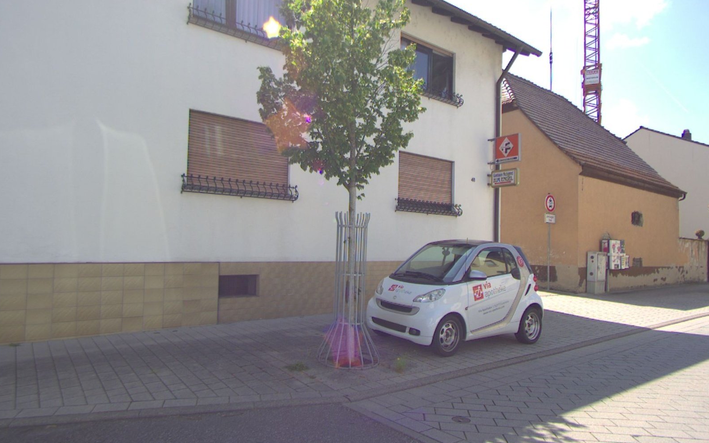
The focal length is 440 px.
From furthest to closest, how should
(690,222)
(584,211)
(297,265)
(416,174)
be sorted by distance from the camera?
(690,222)
(584,211)
(416,174)
(297,265)

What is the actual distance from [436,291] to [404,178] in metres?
4.93

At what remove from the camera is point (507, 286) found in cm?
685

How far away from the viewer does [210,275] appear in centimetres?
735

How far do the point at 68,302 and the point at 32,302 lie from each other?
0.43 metres

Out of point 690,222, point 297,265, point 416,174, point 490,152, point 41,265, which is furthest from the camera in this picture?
point 690,222

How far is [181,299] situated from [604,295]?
12.6m

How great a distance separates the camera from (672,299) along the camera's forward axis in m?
13.8

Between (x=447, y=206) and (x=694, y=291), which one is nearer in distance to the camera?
(x=447, y=206)

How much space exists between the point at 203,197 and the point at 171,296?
1.67 m

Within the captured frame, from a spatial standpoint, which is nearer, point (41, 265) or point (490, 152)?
point (41, 265)

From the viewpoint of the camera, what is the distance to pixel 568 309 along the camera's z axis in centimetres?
1068

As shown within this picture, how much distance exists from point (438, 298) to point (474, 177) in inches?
267

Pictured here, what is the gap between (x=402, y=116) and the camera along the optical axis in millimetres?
6210

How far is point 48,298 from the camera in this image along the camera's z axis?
595 cm

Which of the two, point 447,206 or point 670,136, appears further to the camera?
point 670,136

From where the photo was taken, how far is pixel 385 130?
625 centimetres

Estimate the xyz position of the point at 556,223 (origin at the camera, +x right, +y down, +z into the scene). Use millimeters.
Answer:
(7157, 88, 15991)

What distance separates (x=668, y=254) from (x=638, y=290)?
6.85 meters

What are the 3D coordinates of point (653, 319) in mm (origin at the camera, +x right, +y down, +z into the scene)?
(6518, 2050, 9917)

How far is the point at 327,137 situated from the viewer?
218 inches

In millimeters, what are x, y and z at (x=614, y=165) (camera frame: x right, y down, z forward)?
(10296, -2145, 17925)

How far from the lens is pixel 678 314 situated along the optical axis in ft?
35.5
